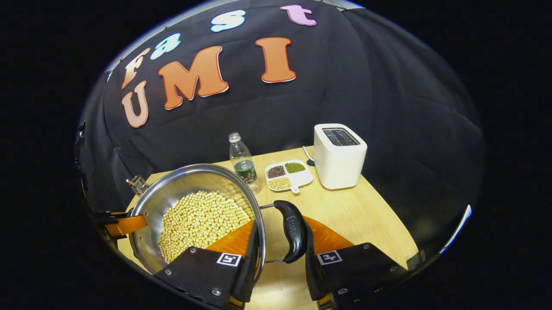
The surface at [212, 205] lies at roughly 0.20 meters from the camera.
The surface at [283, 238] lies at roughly 0.28 meters from the camera.
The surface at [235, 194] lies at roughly 0.20 meters from the camera.
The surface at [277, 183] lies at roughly 0.42 meters from the camera.
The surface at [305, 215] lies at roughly 0.32 meters from the camera.
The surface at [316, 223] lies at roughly 0.11 meters from the camera.
